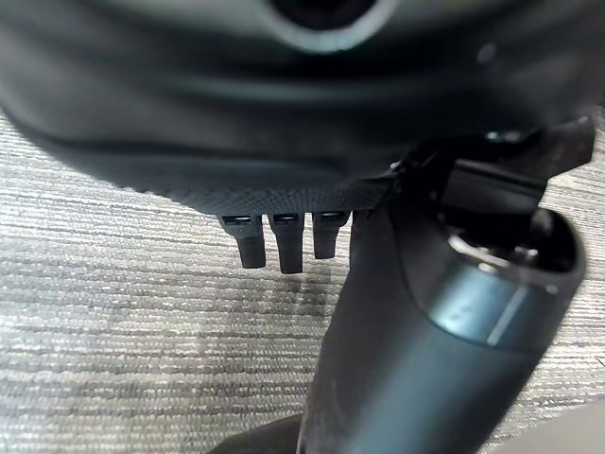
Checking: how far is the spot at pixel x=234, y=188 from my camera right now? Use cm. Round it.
approximately 7cm
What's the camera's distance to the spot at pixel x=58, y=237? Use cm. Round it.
approximately 17cm
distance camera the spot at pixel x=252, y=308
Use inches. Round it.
approximately 7in
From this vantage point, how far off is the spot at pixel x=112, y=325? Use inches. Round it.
approximately 6in
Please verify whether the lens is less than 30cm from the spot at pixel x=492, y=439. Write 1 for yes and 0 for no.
1
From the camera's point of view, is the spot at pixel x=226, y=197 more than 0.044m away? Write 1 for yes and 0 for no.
1
